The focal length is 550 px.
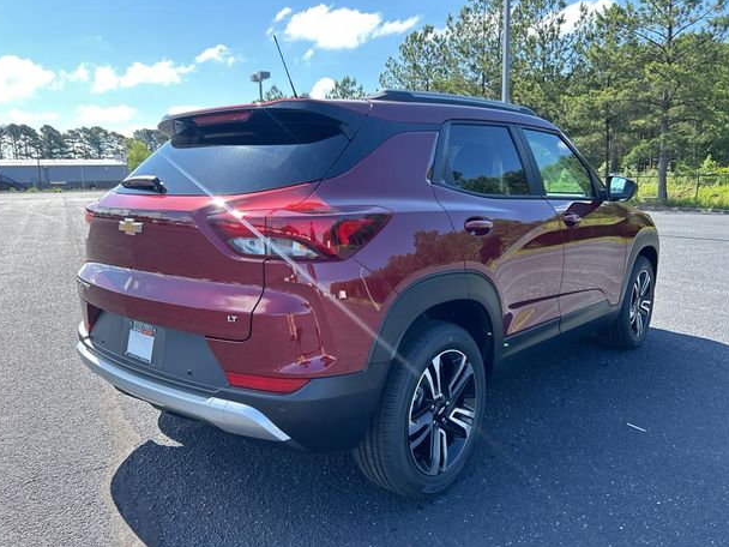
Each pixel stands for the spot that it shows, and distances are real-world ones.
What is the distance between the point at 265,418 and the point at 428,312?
0.93 meters

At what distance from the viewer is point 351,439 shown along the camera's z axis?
222cm

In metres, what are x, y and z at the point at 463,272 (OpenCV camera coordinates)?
(0.46, 0.00, 2.55)

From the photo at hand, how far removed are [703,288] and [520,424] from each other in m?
4.92

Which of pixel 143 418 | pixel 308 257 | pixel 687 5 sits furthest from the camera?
pixel 687 5

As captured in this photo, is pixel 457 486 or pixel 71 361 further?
pixel 71 361

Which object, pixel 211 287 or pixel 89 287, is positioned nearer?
pixel 211 287

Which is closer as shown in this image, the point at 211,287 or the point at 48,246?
the point at 211,287

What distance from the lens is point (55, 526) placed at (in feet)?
7.75

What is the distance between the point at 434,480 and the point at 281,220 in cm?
142

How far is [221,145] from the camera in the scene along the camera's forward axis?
2581 millimetres

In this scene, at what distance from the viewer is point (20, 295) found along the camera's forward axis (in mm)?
6657

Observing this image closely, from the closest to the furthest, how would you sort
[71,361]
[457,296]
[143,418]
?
[457,296], [143,418], [71,361]

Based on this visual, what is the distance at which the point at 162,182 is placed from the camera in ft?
8.46

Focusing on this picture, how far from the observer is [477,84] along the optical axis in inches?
1098

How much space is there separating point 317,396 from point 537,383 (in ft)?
7.80

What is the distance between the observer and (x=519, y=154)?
3.28 metres

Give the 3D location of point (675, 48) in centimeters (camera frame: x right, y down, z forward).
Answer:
(1310, -946, 2291)

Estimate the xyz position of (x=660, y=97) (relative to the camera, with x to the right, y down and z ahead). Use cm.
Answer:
(1307, -777, 2407)

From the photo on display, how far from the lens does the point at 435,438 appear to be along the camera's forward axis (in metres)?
2.60

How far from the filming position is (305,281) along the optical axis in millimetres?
2015

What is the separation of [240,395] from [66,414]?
197 centimetres

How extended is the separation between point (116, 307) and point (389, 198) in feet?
4.44
